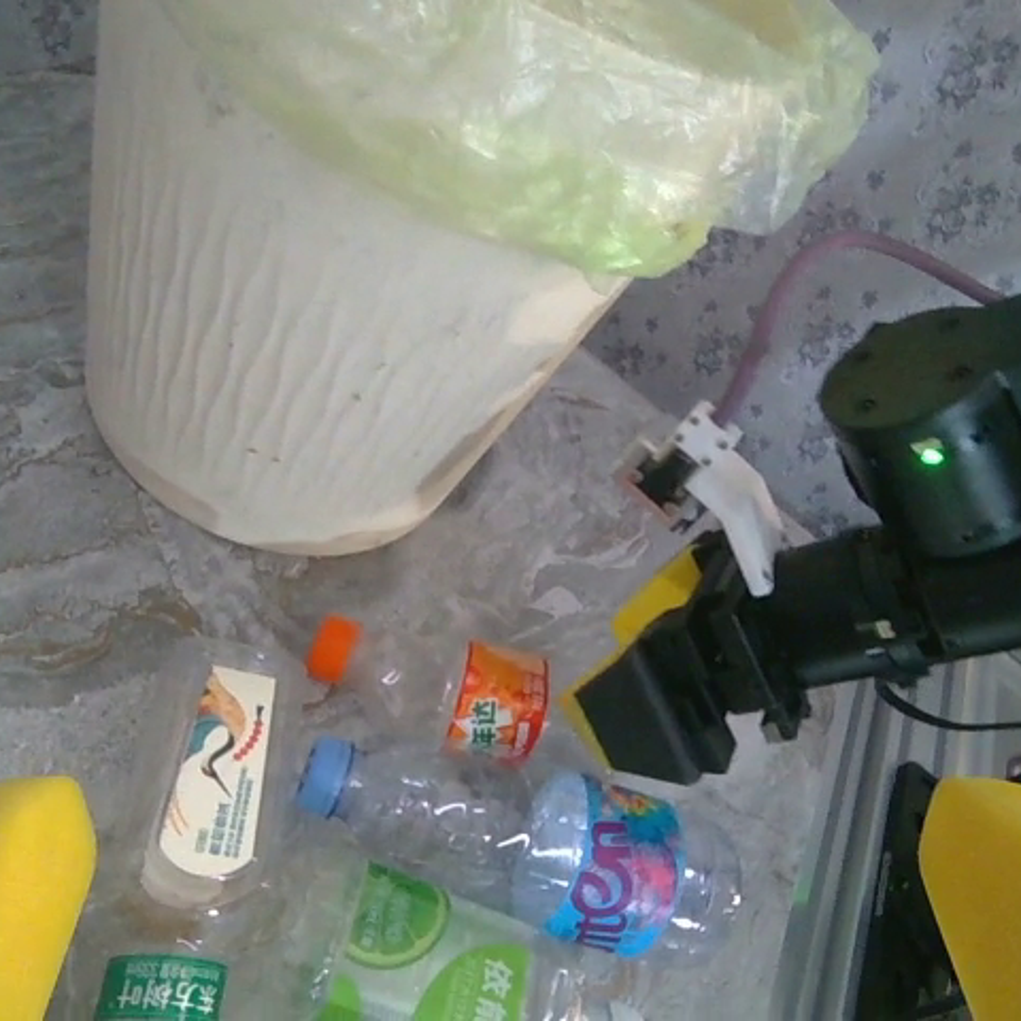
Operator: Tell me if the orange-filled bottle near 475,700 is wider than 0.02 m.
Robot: Yes.
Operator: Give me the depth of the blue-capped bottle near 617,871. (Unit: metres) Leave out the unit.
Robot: 0.343
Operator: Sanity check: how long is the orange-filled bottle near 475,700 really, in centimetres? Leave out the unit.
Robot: 11.4
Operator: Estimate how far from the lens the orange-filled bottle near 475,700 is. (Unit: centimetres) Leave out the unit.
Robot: 37.9
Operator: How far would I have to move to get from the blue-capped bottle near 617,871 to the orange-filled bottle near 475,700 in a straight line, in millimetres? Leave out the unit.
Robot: 94
